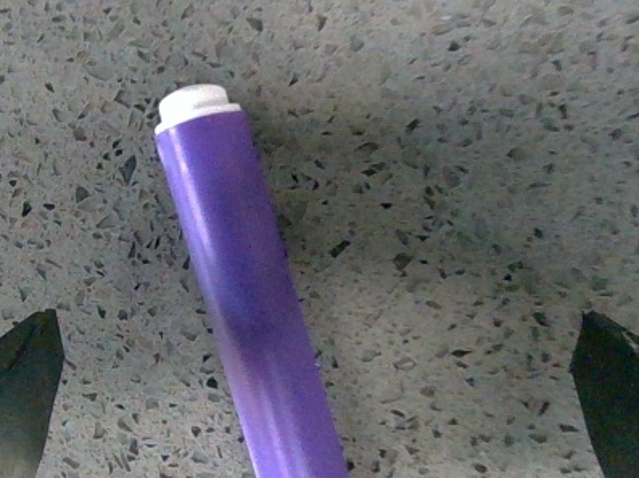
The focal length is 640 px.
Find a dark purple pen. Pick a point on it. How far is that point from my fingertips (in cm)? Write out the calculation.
Where the fingertips would meet: pixel (308, 338), depth ≈ 10.2 cm
Dark purple pen: pixel (205, 135), depth ≈ 10.0 cm
Ahead = object depth - fingertip depth = 10.0 - 10.2 = -0.2 cm
Right of the fingertips ≈ -1.6 cm
Down from the fingertips ≈ -3.2 cm
Total distance = √(ahead² + right² + down²) = √((-0.2)² + (-1.6)² + (-3.2)²) = 3.6 cm
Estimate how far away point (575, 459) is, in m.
0.109
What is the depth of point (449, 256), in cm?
11.1
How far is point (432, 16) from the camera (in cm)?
11.0
